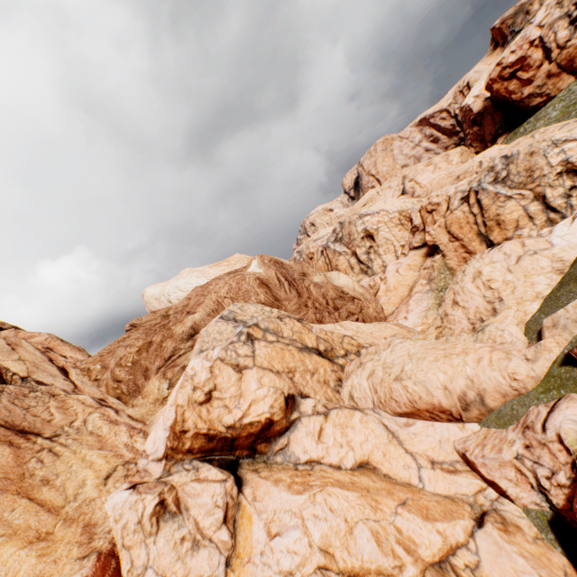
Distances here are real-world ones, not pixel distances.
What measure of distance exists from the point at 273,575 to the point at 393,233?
140ft

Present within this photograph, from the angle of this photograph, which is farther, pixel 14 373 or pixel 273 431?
pixel 14 373

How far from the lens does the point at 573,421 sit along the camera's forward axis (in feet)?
20.5

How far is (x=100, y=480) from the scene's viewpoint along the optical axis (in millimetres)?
9766

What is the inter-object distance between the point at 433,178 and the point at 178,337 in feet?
185

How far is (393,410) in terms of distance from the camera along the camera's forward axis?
33.9ft

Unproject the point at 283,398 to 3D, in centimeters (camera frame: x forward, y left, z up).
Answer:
(1094, 19, -415)

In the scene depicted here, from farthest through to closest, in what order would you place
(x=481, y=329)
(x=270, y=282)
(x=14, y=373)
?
(x=270, y=282)
(x=14, y=373)
(x=481, y=329)

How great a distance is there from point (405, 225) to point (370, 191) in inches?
1262

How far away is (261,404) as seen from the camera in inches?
415

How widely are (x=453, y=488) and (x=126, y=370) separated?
16.7 meters

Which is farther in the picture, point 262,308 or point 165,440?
point 262,308

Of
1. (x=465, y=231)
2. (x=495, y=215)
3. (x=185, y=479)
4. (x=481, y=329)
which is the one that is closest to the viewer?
(x=185, y=479)

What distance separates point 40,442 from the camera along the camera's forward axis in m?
10.0

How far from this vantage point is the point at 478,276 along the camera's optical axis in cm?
1124

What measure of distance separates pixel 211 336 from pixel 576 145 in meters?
27.4

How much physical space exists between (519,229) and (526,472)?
2064 cm

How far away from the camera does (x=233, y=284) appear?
19.7 metres

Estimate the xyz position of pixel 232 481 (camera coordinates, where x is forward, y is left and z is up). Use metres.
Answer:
(9.09, 1.77, -6.09)

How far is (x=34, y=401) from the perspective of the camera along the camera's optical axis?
11.8 m

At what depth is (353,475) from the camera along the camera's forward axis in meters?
8.91

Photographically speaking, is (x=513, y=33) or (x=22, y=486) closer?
(x=22, y=486)

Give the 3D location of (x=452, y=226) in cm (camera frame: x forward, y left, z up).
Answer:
(2653, -1505, 568)
